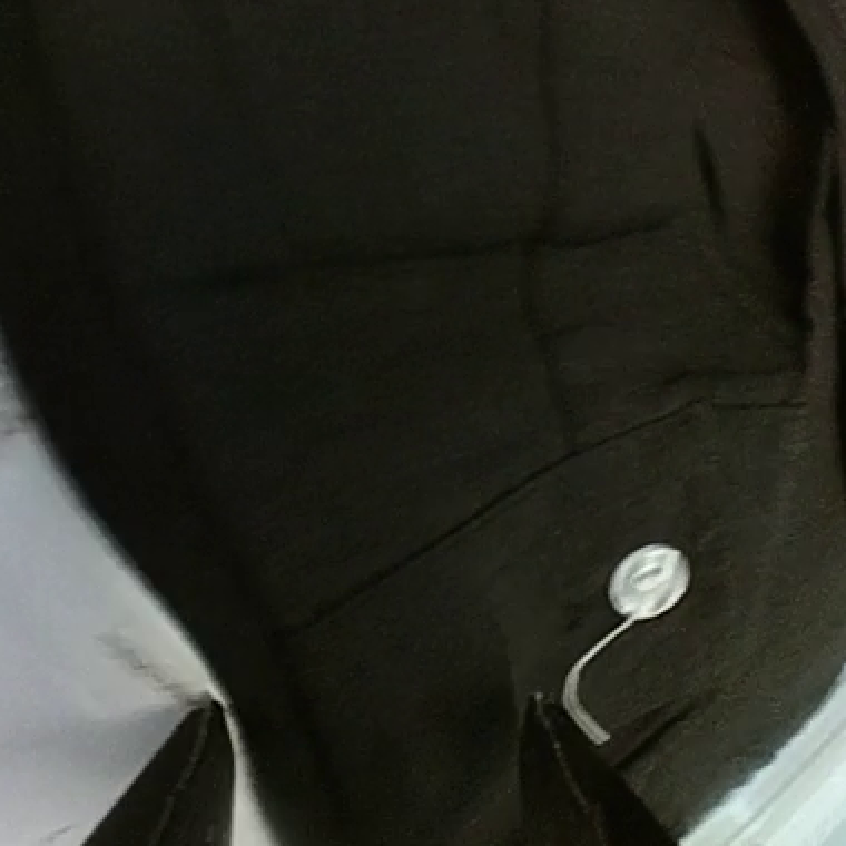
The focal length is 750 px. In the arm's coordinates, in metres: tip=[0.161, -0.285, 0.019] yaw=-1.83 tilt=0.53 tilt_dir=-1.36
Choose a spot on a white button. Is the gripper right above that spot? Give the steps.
White button: pixel (646, 579)
Where the gripper would land: (350, 710)
Offset right in the image ≈ 0.059 m
Offset up in the image ≈ 0.004 m
Image right, in the arm's axes = (cos(yaw), sin(yaw)) = (cos(-1.83), sin(-1.83)) = (-0.256, -0.967)
Image up, in the arm's axes = (-sin(yaw), cos(yaw)) = (0.967, -0.256)
Move = offset right × image right + offset up × image up = 0.059 × (-0.256, -0.967) + 0.004 × (0.967, -0.256) = (-0.011, -0.058) m
Goal = tip + move = (0.161, -0.285) + (-0.011, -0.058) = (0.150, -0.343) m
Length of the move = √((-0.011)² + (-0.058)²) = 0.059 m
Lined up (within 0.02 m)? 0.059 ≥ 0.02, so no
